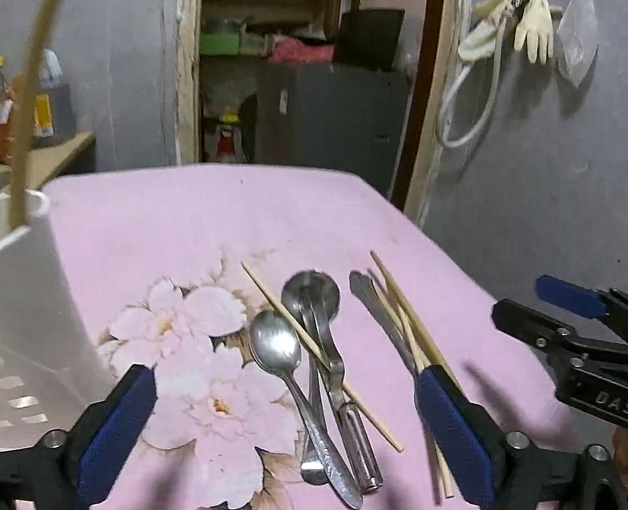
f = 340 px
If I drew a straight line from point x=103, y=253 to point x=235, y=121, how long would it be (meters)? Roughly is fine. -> ~1.71 meters
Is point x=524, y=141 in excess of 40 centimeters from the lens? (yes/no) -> Yes
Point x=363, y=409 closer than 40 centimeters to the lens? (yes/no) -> Yes
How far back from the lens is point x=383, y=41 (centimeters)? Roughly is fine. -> ~115 centimeters
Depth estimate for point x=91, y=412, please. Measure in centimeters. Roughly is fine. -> ~7 centimeters
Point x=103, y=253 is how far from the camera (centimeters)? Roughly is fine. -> ~26 centimeters
